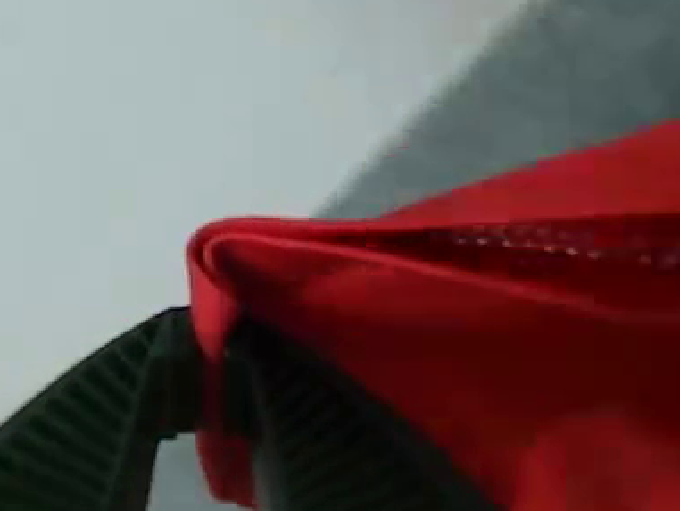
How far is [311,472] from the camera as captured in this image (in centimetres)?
9.7

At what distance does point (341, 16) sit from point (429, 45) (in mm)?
60

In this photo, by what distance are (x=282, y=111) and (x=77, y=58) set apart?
0.114 m

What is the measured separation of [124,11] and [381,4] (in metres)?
0.132

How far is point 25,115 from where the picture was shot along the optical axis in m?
0.369

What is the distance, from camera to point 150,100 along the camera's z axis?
0.390m

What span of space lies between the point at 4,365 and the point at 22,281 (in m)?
0.067

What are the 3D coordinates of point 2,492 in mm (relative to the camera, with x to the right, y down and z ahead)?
(-37, 26, 88)

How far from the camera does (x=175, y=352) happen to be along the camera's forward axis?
0.121m

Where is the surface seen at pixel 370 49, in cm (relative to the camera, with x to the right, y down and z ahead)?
(1.6, -10.9, 42.4)

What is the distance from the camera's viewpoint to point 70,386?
0.107 m

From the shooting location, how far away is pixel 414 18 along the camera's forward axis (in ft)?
1.389

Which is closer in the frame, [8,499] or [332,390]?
[8,499]

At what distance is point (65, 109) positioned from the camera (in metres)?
0.375

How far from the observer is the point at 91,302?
46.2cm

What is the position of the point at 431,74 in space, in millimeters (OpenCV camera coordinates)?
(51, -102, 453)

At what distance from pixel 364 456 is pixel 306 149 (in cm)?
36.2

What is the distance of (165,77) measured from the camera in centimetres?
38.4

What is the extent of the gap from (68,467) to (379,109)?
1.251ft
